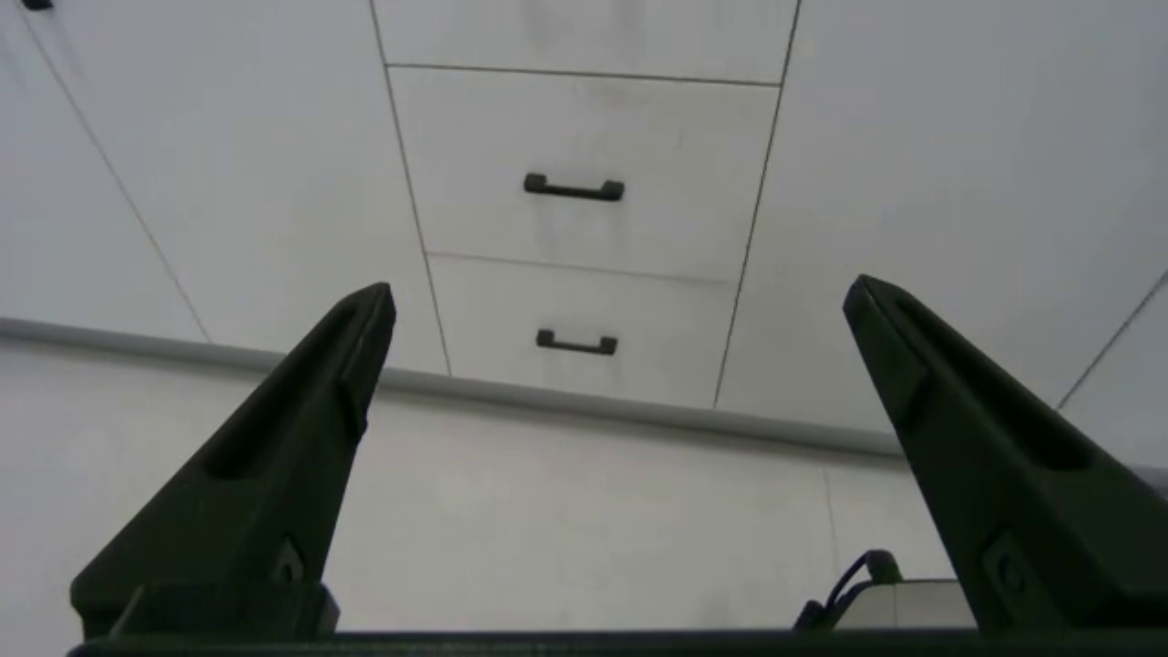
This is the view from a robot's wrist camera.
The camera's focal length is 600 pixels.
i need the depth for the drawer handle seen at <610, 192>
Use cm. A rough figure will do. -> 61 cm
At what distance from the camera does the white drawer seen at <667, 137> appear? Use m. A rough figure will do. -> 0.58 m
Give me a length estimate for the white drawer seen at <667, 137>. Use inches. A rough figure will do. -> 14 in
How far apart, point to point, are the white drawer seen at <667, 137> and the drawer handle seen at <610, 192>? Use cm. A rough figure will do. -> 8 cm
